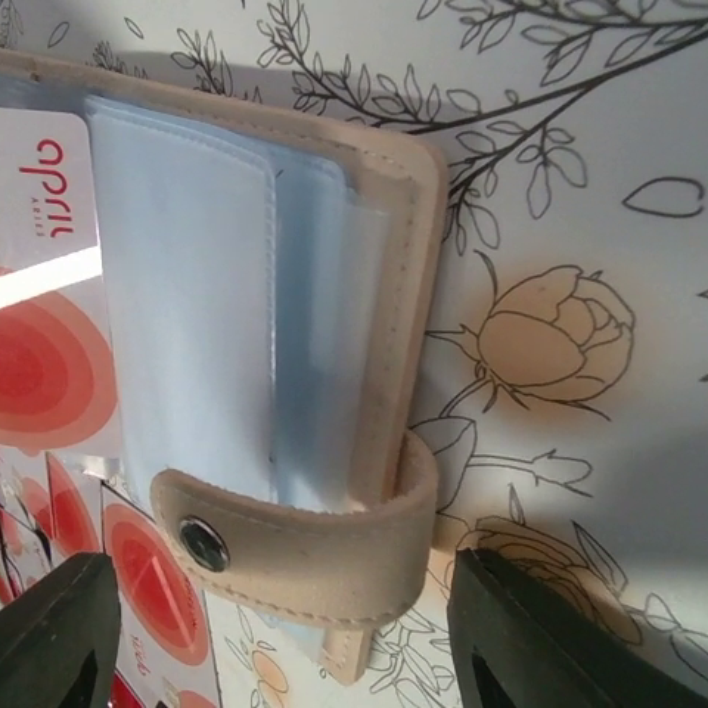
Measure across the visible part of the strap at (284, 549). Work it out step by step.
Actual size ≈ 4.0 cm
Edge pixels: (179, 564), (433, 528)
Size in pixels = √((433 - 179)² + (564 - 528)²) = 257 px
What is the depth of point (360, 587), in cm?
8.4
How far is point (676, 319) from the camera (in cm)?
6.4
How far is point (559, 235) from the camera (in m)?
0.069
